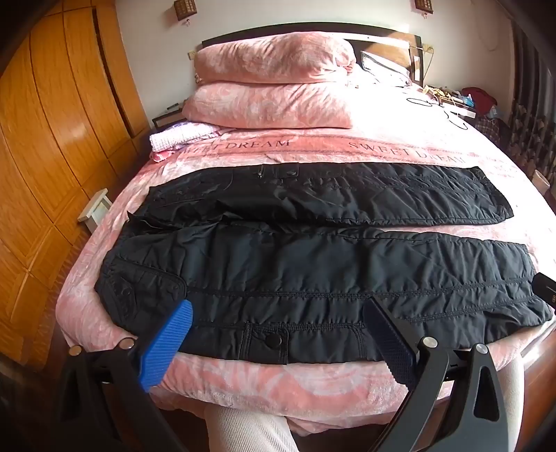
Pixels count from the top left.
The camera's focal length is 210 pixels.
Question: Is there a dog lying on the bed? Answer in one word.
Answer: No

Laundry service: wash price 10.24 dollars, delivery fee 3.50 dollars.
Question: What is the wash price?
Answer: 10.24 dollars

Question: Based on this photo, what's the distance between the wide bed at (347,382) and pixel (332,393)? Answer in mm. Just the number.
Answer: 22

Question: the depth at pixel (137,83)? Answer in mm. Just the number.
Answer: 1435

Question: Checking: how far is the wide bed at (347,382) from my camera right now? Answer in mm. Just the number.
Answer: 194

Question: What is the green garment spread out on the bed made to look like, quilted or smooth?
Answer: The garment is black, not green.

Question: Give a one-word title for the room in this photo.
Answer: Bedroom

